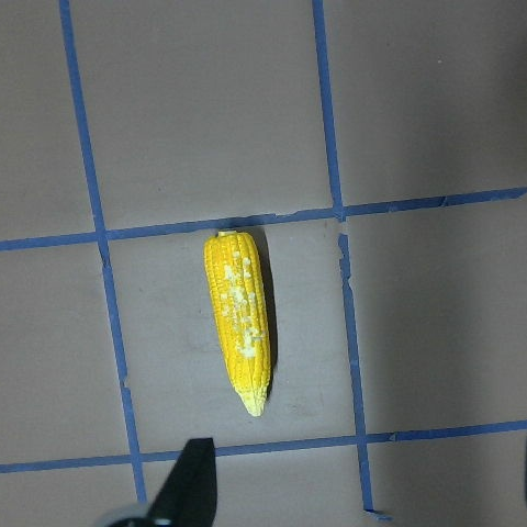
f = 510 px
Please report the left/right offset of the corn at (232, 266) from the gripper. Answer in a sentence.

The left/right displacement of the corn at (232, 266) relative to the tool tip is 4.0 inches left.

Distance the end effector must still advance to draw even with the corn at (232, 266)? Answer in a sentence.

The axial distance from the jaws to the corn at (232, 266) is 12.0 inches.

